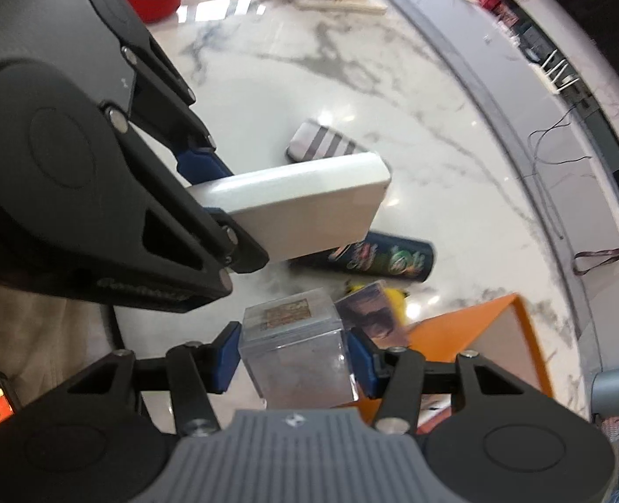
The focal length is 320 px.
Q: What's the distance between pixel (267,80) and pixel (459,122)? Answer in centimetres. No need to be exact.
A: About 31cm
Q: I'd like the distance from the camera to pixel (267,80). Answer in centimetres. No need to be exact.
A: About 34cm
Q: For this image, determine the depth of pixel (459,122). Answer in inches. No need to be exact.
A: About 18in
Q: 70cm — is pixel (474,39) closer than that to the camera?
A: Nope
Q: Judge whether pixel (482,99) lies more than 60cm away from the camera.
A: Yep
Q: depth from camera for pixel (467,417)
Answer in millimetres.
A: About 56mm
